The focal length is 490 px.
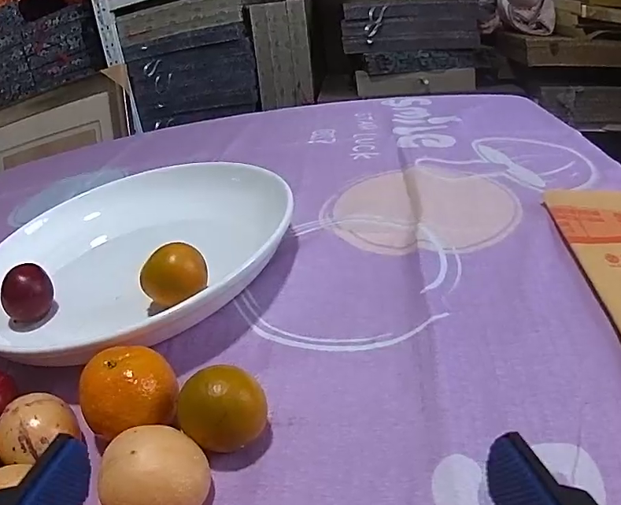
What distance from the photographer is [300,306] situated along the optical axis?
0.287 metres

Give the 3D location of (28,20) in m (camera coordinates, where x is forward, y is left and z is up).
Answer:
(1.359, 0.974, 0.857)

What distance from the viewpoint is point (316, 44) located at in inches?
54.77

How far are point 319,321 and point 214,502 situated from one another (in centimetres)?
12.3

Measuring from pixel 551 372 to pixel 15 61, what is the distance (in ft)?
5.960

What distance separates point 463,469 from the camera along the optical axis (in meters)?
0.175

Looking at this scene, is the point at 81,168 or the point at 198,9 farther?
the point at 198,9

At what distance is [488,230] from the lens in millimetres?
337

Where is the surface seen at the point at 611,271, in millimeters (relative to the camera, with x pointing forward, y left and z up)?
(267, -193, -7)

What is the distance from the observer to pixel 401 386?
0.221 metres

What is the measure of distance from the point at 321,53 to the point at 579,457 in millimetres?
1453

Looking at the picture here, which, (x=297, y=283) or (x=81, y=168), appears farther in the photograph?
(x=81, y=168)

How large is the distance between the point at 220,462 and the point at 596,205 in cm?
33.3

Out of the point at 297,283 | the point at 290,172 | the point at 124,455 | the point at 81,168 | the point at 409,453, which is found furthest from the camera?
the point at 81,168

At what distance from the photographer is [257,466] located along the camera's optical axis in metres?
0.191

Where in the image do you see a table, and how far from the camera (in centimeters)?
[374,337], 25.3 centimeters

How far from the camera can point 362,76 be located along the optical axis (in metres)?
1.328

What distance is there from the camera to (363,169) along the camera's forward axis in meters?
0.463
